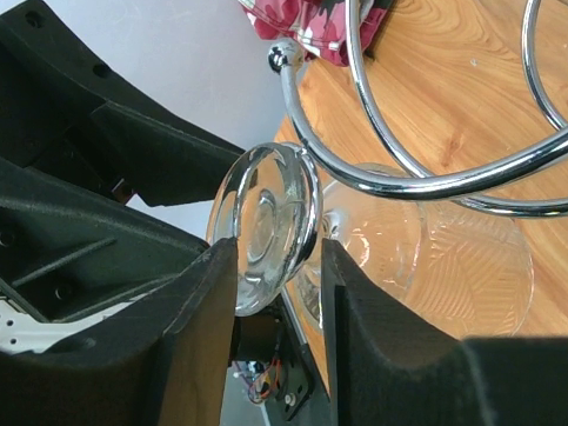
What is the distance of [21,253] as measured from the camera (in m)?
0.188

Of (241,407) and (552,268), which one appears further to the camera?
(241,407)

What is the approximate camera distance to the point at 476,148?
0.417m

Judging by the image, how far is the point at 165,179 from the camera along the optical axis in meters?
0.212

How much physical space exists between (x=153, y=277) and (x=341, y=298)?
10.2cm

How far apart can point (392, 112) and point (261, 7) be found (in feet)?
0.780

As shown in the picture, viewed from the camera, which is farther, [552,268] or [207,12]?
[207,12]

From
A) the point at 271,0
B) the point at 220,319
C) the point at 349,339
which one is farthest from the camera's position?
the point at 271,0

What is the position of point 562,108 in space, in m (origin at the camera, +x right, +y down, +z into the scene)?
(0.201, -0.075, 0.352)

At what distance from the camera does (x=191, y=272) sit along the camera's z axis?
0.113 m

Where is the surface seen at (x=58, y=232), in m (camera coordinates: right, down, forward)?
(-0.079, 0.007, 0.179)

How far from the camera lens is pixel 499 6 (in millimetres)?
415

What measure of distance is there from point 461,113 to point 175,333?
409 mm

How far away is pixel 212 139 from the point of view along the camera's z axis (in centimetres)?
19.1

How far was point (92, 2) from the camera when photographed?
62.9 cm

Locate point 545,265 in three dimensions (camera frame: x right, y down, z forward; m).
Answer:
(0.182, 0.036, 0.349)

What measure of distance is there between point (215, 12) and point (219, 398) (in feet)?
2.138

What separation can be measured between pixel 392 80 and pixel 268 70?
0.901ft

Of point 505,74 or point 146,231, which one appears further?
point 505,74

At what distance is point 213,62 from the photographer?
2.380ft

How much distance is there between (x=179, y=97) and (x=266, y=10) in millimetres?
193

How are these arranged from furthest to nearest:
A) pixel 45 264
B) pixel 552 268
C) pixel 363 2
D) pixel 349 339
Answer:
pixel 363 2, pixel 552 268, pixel 45 264, pixel 349 339

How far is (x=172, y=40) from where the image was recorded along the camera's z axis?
0.687 m
